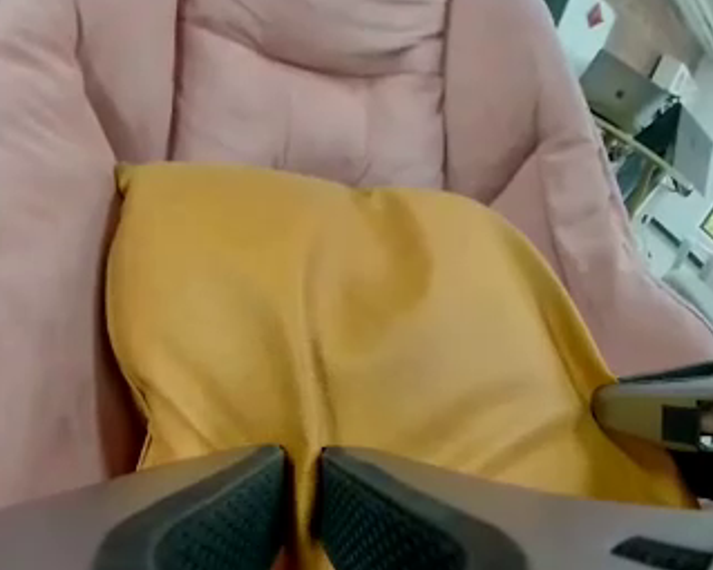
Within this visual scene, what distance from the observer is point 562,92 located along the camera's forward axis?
0.360m

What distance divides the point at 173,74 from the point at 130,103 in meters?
0.075

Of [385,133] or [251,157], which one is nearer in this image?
[251,157]

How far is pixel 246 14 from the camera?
0.287m

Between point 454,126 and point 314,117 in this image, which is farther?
point 454,126

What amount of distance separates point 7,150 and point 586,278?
44.6 centimetres

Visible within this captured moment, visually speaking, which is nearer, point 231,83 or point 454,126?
point 231,83

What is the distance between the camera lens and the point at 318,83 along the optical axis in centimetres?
35.8

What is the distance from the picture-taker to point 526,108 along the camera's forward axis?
0.372 m

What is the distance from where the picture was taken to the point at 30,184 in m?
0.120

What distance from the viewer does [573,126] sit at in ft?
1.169

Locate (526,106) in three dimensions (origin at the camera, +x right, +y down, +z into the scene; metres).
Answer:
(0.212, -0.214, 0.371)

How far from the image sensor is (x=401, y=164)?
0.403m

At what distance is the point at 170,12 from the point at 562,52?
47.9cm

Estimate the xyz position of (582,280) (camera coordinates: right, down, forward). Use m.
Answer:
(0.216, -0.004, 0.301)

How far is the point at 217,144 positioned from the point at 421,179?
245 mm

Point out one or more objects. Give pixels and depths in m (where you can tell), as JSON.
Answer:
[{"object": "yellow cushion", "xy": [338, 318]}, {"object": "pink padded armchair", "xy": [296, 52], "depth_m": 0.334}]

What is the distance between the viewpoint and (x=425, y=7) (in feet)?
1.222
